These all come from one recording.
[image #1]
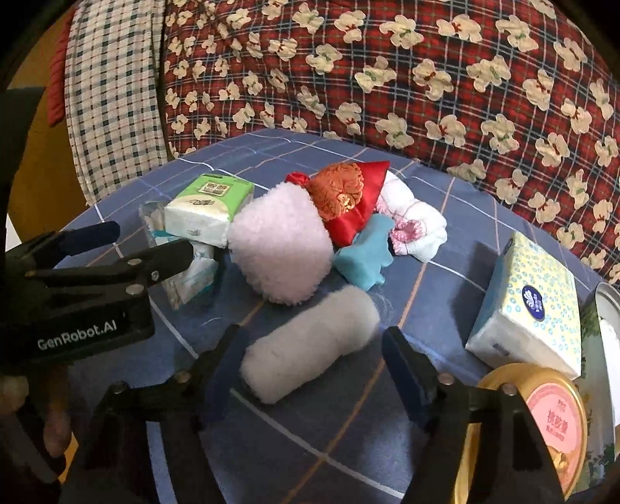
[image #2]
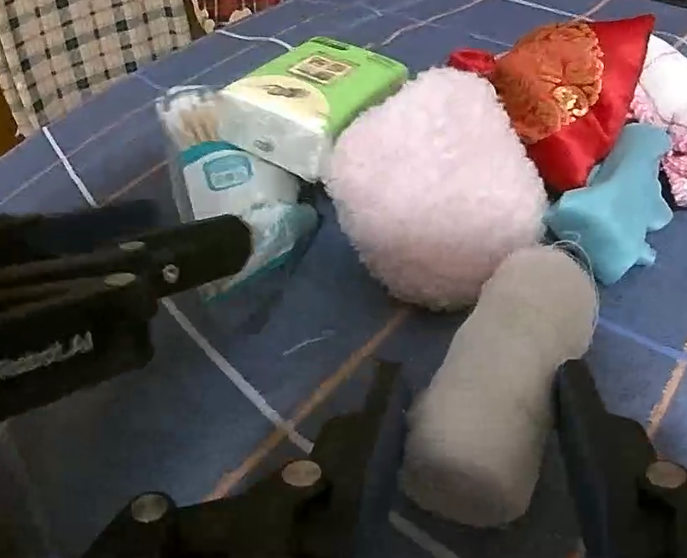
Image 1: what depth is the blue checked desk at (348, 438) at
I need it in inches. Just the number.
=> 4.0
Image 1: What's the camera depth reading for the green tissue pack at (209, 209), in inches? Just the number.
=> 5.4
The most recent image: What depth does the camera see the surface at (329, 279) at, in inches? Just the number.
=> 7.7
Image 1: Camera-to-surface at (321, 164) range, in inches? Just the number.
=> 13.8
